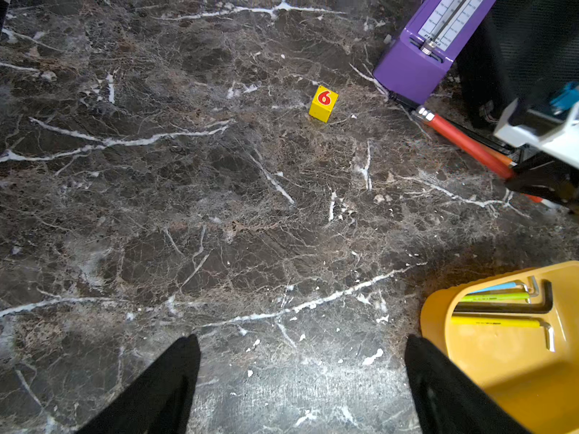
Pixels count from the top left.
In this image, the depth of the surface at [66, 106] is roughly 31.6 cm.
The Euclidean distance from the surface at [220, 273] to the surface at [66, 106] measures 27.0 cm.
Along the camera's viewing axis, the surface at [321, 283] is 31.0 cm out.
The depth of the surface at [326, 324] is 30.2 cm.
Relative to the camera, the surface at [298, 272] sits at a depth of 31.0 cm.
